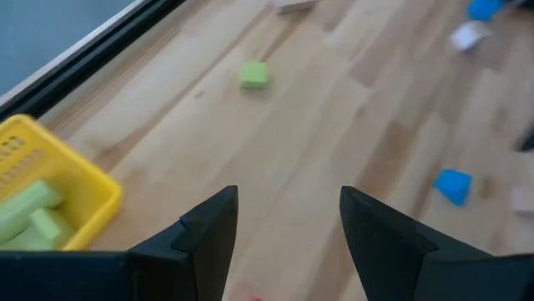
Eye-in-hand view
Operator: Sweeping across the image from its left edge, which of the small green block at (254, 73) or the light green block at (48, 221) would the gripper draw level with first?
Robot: the light green block
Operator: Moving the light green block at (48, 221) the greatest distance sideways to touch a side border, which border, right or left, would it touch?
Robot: right
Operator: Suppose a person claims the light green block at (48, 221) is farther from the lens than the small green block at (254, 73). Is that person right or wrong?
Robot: wrong
